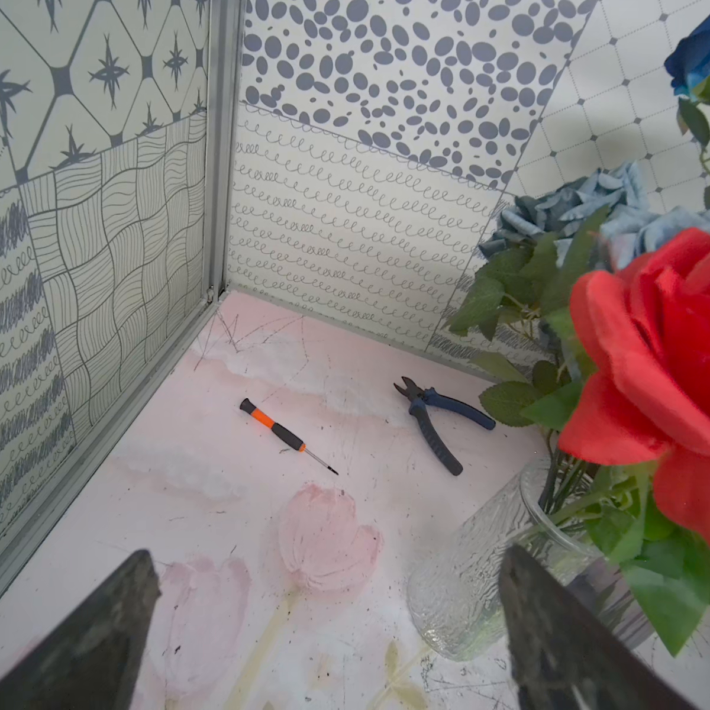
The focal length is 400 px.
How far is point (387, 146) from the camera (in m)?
0.538
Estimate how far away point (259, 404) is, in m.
0.517
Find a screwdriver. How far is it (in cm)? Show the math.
Location: (262, 418)
Opposite edges: (242, 402), (337, 475)
Apparent span = sqrt((337 - 242)^2 + (475 - 402)^2) = 120 px
Real span: about 14.3 cm
Depth = focal length * real span / apparent span = 400 * 14.3 / 120 = 47.7 cm
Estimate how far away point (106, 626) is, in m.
0.076
